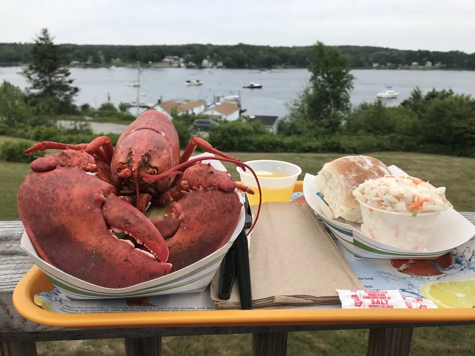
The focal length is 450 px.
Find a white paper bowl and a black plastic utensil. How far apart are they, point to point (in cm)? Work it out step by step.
White paper bowl: pixel (147, 288), depth ≈ 35.2 cm
Black plastic utensil: pixel (238, 265), depth ≈ 40.4 cm
Offset in the image plane ≈ 7.2 cm
Depth offset = 40.4 − 35.2 = 5.2 cm
Straight-line distance = √(offset in the image plane² + depth offset²) = √(7.2² + 5.2²) = 8.9 cm
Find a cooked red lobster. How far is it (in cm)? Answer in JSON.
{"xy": [121, 201], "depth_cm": 37.7}
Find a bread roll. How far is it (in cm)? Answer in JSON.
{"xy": [347, 182], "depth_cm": 54.3}
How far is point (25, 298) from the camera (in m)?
0.373
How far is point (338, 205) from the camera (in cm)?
53.5
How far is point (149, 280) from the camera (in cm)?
34.4
